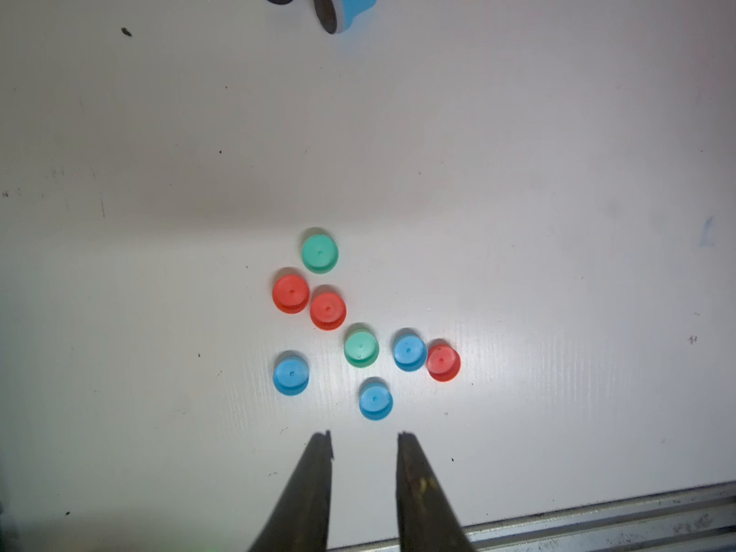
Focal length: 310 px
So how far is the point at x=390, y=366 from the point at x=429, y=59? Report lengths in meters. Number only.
0.210
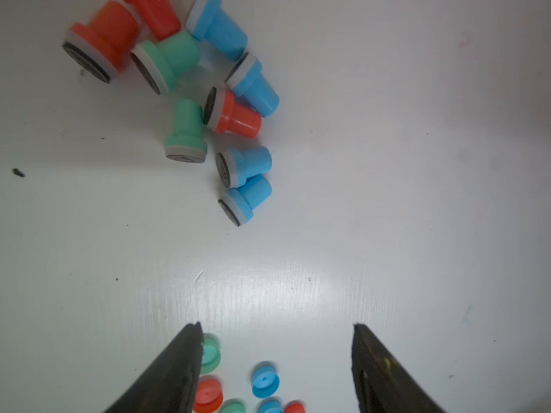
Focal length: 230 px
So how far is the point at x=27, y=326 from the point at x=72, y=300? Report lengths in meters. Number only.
0.031
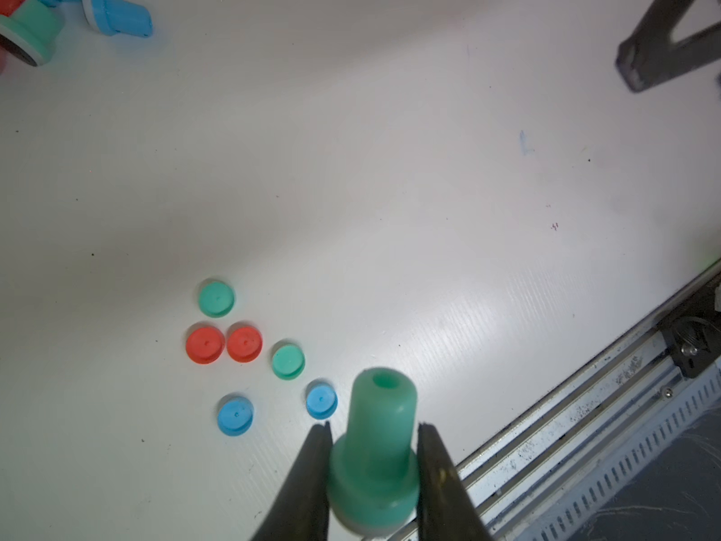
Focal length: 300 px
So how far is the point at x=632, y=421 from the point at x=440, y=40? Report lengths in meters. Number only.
0.415
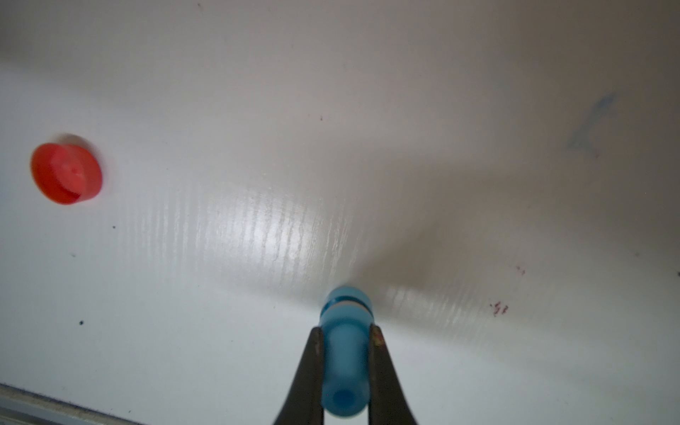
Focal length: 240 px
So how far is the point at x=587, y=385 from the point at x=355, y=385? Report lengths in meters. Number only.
0.141
